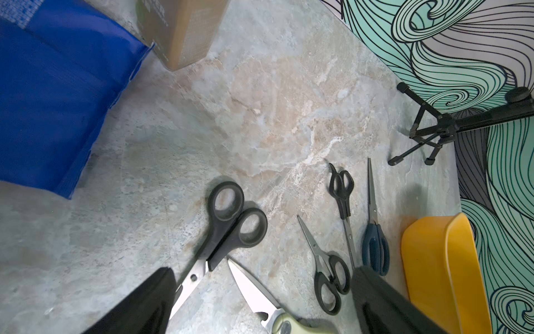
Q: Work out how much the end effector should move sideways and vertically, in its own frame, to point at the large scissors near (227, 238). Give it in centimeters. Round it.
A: 3 left, 3 down
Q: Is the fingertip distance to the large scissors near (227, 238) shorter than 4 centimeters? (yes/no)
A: no
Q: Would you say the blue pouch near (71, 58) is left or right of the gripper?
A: left
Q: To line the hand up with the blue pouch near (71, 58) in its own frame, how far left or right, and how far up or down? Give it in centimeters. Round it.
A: 11 left, 9 up
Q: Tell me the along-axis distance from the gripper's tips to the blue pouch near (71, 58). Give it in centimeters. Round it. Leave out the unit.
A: 6
